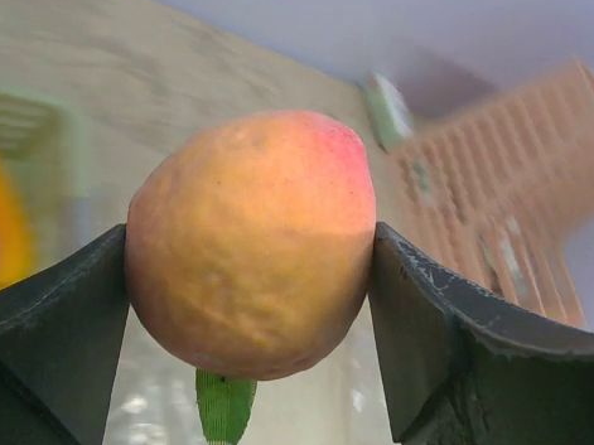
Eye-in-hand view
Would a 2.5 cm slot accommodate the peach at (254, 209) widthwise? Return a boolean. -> False
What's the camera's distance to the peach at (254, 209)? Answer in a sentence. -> The peach at (254, 209) lies at roughly 10.9 cm from the camera.
